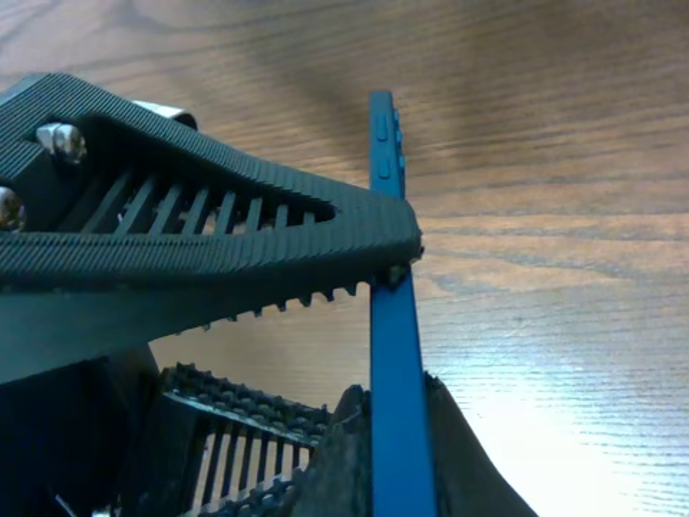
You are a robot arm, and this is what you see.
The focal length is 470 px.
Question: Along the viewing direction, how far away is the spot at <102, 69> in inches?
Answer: 16.0

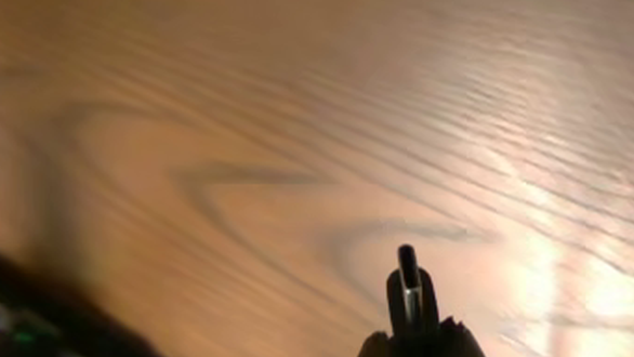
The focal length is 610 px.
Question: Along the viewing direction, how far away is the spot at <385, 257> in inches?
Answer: 11.6

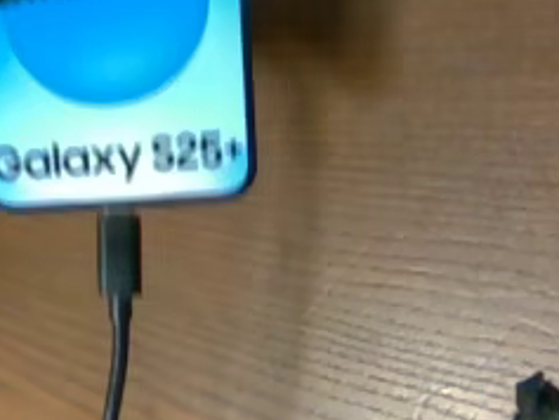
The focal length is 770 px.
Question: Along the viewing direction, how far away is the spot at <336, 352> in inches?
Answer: 10.3

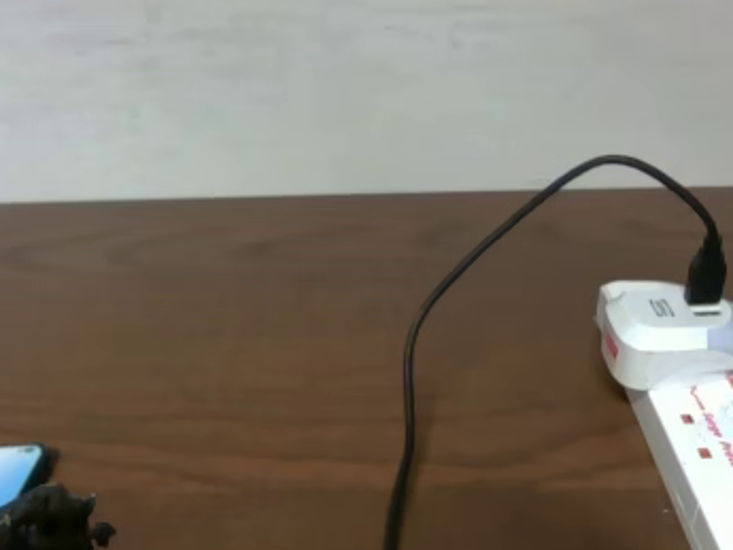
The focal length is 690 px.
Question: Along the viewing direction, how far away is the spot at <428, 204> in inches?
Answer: 23.4

